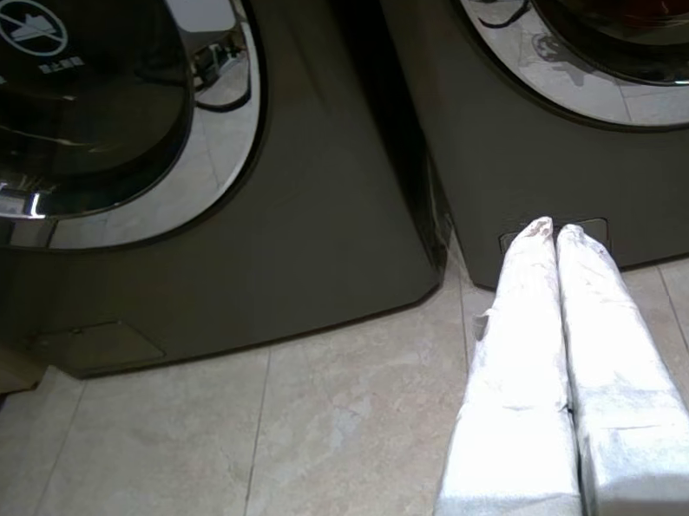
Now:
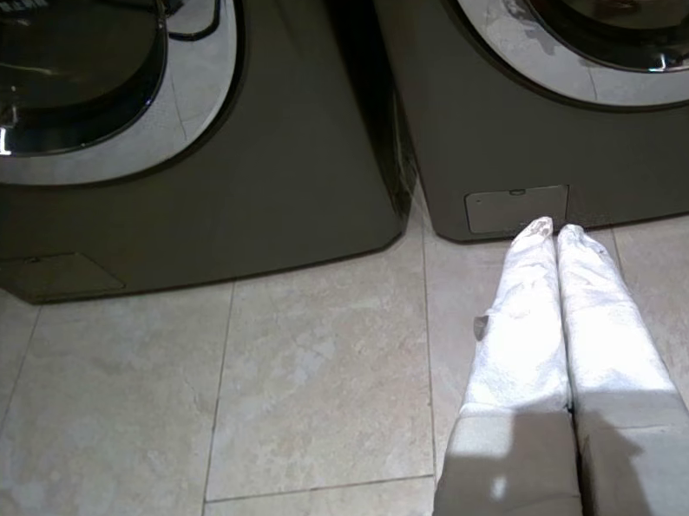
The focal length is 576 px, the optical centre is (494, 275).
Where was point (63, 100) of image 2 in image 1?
[100, 160]
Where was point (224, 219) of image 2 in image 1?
[258, 277]
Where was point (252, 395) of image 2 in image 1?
[288, 460]
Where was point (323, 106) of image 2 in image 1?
[348, 150]
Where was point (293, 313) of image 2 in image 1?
[330, 374]
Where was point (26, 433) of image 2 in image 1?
[62, 510]
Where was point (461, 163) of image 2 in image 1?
[492, 201]
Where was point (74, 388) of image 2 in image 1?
[111, 462]
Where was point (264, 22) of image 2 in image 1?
[285, 66]
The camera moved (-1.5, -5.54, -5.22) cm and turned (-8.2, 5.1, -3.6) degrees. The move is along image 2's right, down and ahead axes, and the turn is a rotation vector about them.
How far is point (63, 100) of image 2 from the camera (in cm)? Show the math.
In image 1: (100, 160)
Lens distortion: small
Corrected for the turn = (100, 160) rotated by (8.2, -5.1, 3.6) degrees = (11, 30)
Shift in y = 30 − 100 = -70 px
Pixels from centre = 30 − 275 = -245 px
Depth = (focal length × move down − pixels from centre × move ahead) / shift = (576 × (-5.54) − (-245) × (-5.22)) / (-70) = (-3191.04 − 1278.9) / (-70) = -4469.94 / (-70) = 63.9 cm
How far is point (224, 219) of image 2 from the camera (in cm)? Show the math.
In image 1: (258, 277)
Lens distortion: small
Corrected for the turn = (258, 277) rotated by (8.2, -5.1, 3.6) degrees = (195, 175)
Shift in y = 175 − 219 = -44 px
Pixels from centre = 175 − 275 = -100 px
Depth = (focal length × move down − pixels from centre × move ahead) / shift = (576 × (-5.54) − (-100) × (-5.22)) / (-44) = (-3191.04 − 522) / (-44) = -3713.04 / (-44) = 84.4 cm
